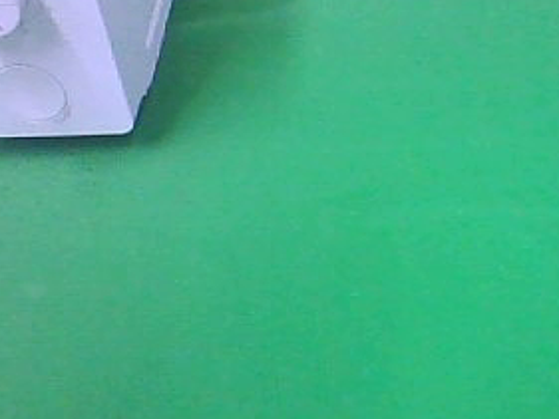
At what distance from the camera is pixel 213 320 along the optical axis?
45.1cm

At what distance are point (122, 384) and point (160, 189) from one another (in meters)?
0.118

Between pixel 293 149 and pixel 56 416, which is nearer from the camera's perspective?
pixel 56 416

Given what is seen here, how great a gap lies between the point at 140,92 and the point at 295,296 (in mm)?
155

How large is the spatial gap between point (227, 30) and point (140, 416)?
0.890 ft

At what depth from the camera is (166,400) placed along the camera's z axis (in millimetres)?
424

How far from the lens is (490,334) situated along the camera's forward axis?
426mm

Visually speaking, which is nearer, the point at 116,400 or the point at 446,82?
the point at 116,400

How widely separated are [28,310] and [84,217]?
0.198 feet

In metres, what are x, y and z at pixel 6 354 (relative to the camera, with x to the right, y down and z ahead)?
(-0.117, 0.063, 0.452)

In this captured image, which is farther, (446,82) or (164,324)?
(446,82)

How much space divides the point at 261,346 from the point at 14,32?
0.189m

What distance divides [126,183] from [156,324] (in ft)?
0.318

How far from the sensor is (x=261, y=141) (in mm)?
535

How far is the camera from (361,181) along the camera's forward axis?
505mm

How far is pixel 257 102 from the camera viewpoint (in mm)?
558

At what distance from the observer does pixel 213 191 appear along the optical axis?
1.675ft

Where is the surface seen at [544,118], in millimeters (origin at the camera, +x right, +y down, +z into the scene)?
(142, -50, 523)

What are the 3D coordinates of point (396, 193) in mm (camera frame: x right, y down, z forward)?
(59, -8, 496)

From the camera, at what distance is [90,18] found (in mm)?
482

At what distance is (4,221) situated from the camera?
1.680 feet
